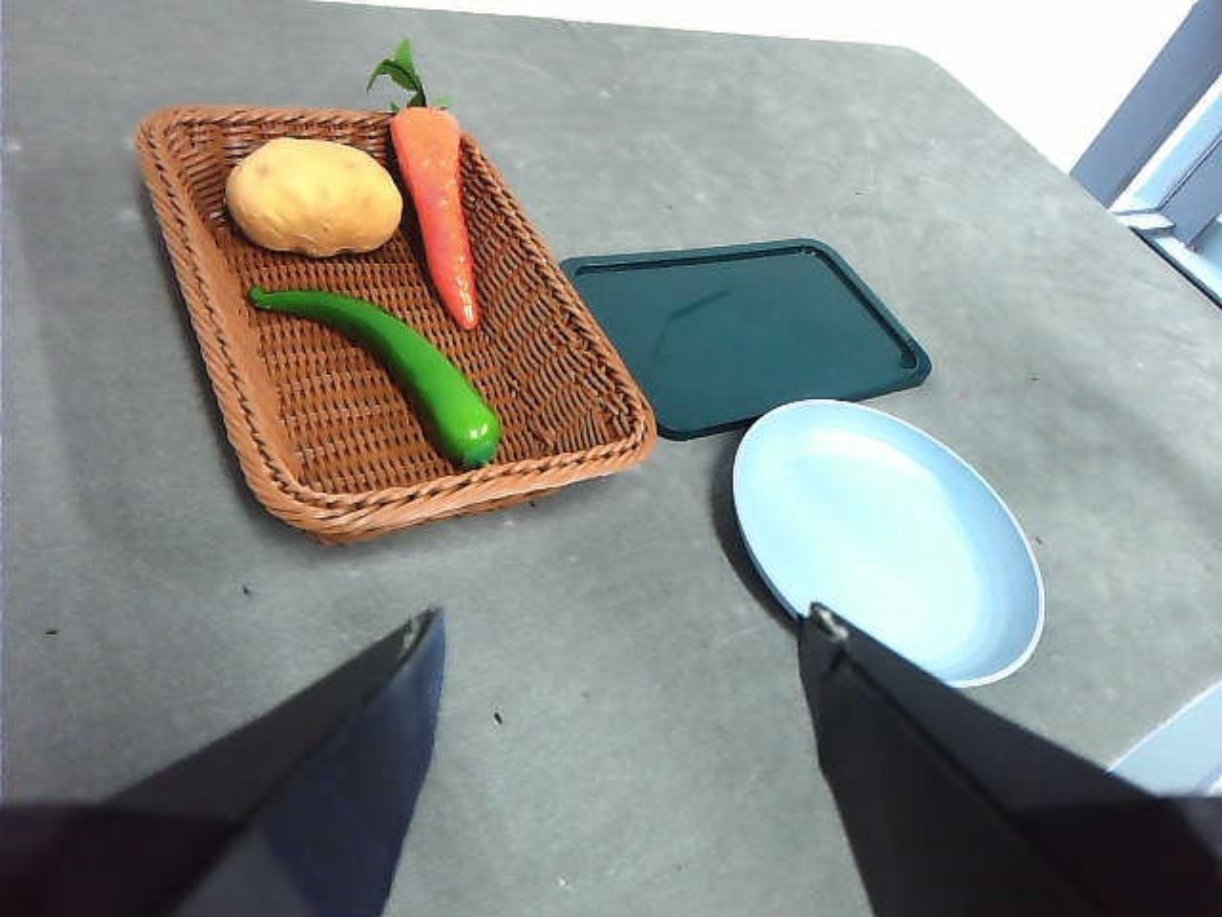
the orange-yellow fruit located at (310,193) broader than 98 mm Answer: No.
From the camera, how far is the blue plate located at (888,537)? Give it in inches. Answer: 21.0 in.
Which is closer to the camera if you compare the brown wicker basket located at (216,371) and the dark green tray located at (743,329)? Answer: The brown wicker basket.
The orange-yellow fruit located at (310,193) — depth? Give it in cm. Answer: 46.6 cm.
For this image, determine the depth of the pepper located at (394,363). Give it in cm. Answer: 44.8 cm.
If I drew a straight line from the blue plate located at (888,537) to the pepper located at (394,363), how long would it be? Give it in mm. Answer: 310 mm.
